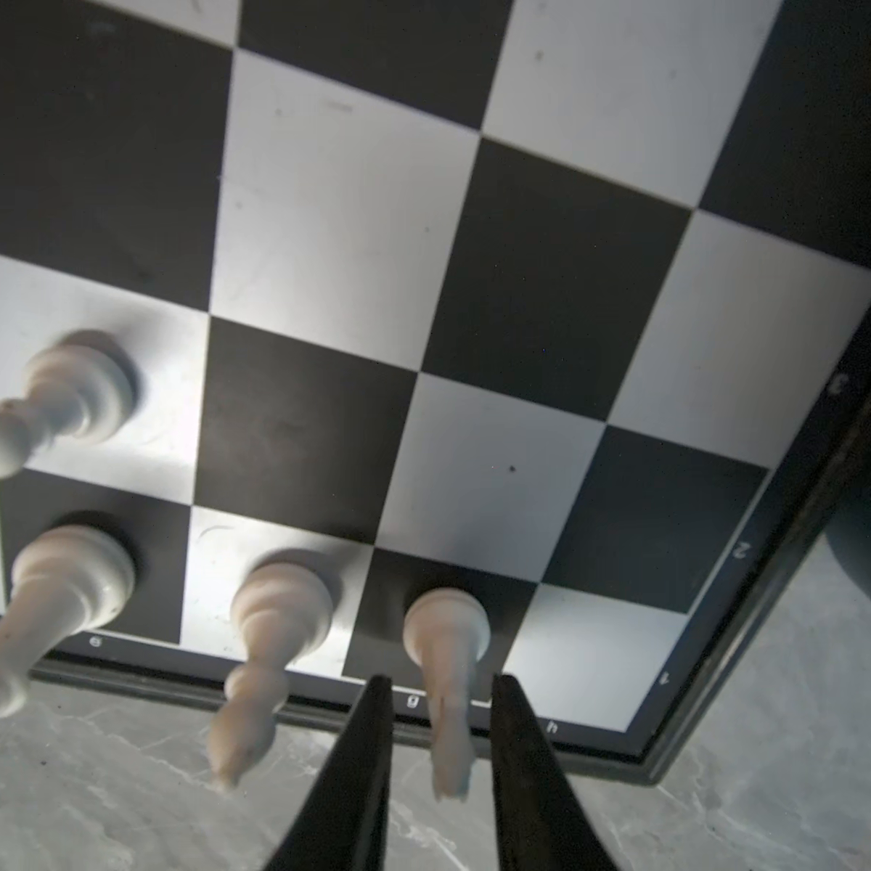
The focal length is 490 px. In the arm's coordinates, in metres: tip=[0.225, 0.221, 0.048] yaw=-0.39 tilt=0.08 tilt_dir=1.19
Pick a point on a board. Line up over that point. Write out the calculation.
Board: at (473, 258)
Spot straight below the gripper: (435, 702)
Gap right in the picture ≈ 0.006 m
Gap up in the picture ≈ 0.076 m
Picture right, in the arm's axes = (cos(yaw), sin(yaw)) = (cos(-0.39), sin(-0.39)) = (0.925, -0.380)
Picture up, in the arm's axes = (-sin(yaw), cos(yaw)) = (0.380, 0.925)
Move = gap right * picture right + gap up * picture up = 0.006 * (0.925, -0.380) + 0.076 * (0.380, 0.925) = (0.034, 0.068) m
Goal = tip + move = (0.225, 0.221) + (0.034, 0.068) = (0.259, 0.289) m
Length of the move = sqrt(0.034^2 + 0.068^2) = 0.076 m
Lined up already (within 0.02 m)? 0.076 >= 0.02, so no
